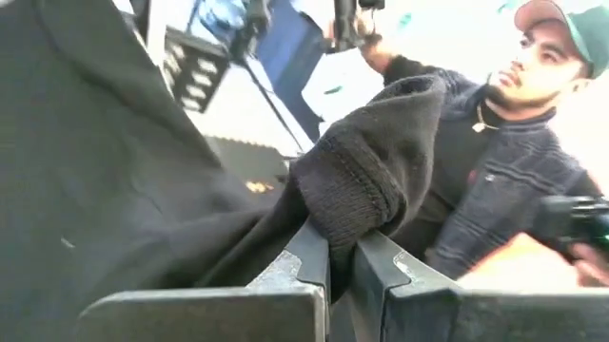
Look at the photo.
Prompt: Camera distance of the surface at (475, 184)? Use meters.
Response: 0.747 m

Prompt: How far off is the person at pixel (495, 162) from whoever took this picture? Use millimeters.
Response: 726 mm

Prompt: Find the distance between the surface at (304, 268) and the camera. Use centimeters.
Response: 6.6 cm

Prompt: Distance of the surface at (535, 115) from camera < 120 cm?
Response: yes

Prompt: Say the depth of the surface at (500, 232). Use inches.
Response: 28.4 in

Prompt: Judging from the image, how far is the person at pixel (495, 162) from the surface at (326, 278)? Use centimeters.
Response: 80.0 cm

